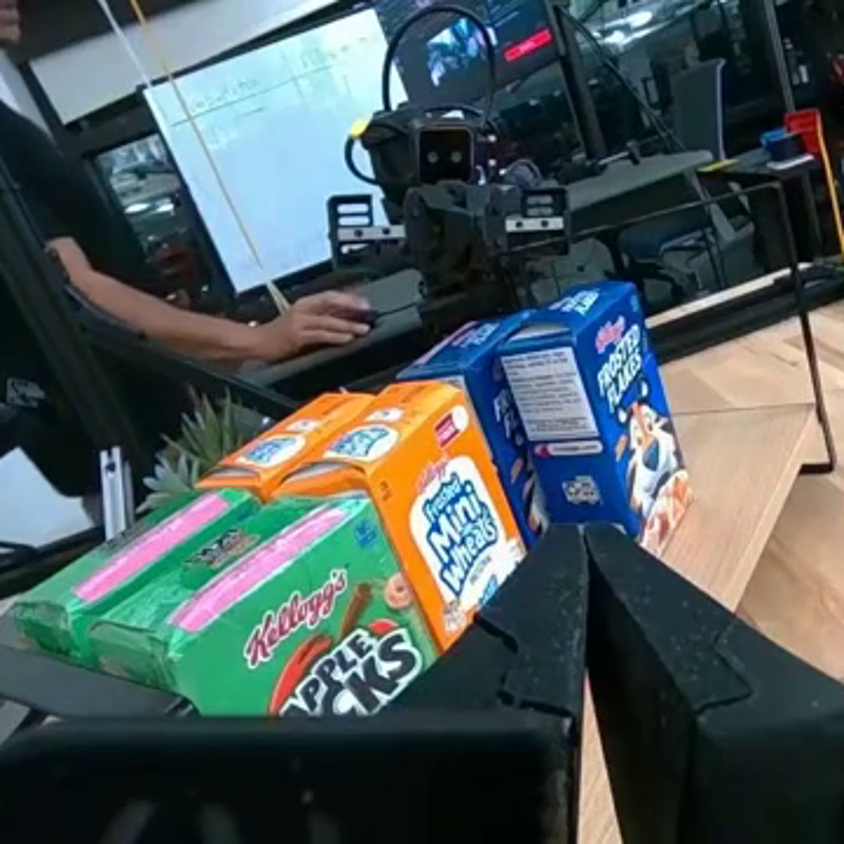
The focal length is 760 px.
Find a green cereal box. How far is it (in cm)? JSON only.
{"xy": [296, 641], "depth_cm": 21.6}
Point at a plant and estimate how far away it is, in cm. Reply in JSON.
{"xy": [216, 430], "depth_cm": 67.8}
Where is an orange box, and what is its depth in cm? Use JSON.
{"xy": [411, 458], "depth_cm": 26.7}
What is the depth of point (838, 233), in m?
2.809
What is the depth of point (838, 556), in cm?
39.7
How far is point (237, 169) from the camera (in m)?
3.299
